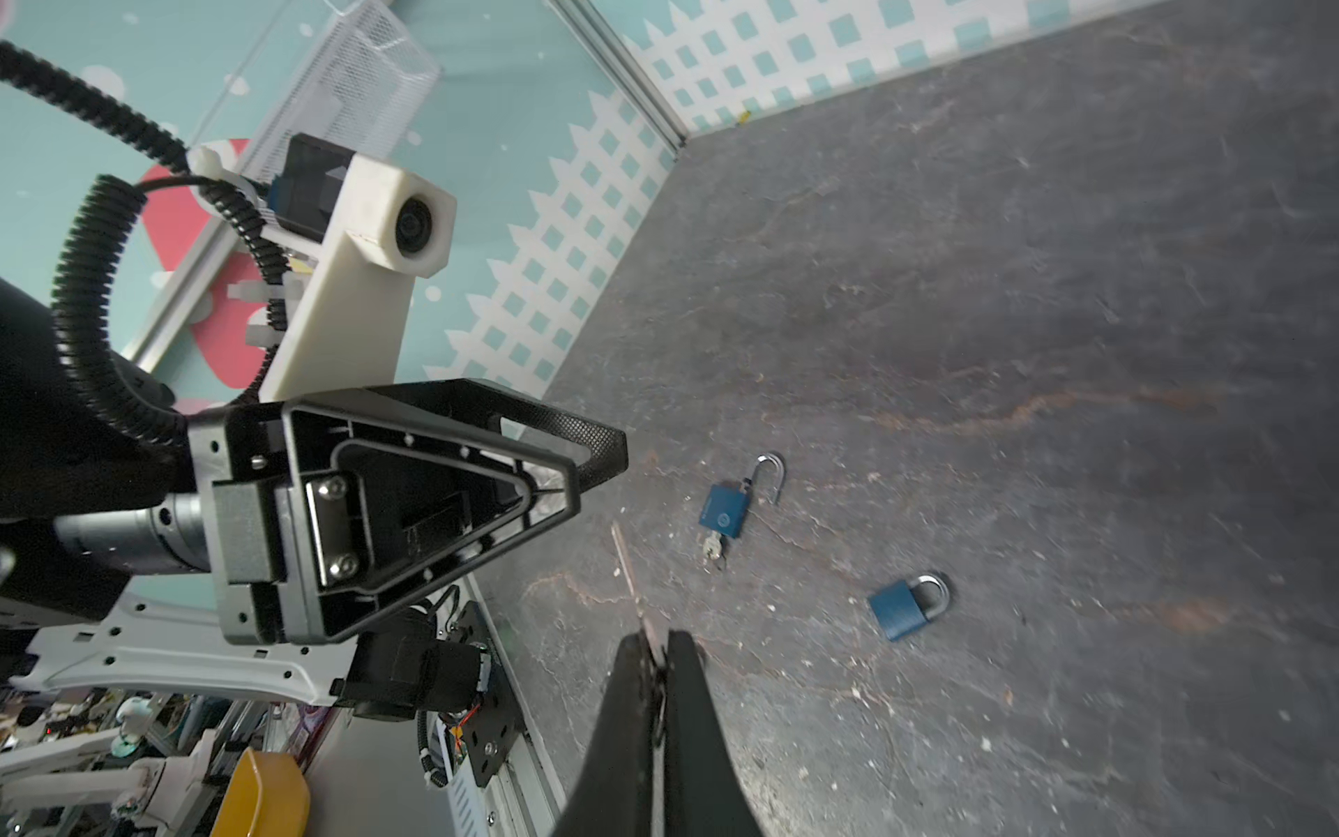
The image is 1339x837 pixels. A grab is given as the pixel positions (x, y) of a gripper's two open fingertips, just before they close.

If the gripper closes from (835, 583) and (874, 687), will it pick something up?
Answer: No

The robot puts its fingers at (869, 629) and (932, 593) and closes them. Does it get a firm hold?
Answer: Yes

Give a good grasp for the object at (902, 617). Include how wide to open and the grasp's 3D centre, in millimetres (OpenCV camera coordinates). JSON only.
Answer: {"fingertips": [[865, 631], [937, 593]], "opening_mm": 47, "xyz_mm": [143, 117, 277]}

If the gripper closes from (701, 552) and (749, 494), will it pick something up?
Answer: No

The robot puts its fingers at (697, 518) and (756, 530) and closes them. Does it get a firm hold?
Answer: Yes

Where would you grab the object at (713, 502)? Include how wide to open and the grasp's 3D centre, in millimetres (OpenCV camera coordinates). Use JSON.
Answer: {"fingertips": [[690, 508], [766, 531]], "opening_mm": 83, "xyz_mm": [56, 92, 391]}

